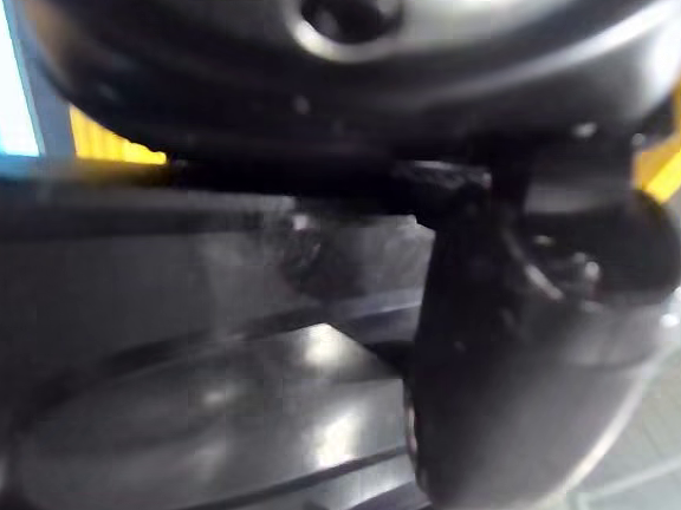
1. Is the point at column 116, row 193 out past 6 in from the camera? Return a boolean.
False
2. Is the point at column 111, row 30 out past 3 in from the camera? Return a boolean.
False
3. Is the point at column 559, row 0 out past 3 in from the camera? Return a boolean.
False
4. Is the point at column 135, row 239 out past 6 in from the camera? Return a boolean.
False
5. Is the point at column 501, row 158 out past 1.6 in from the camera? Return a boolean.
True
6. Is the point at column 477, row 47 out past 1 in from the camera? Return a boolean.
True
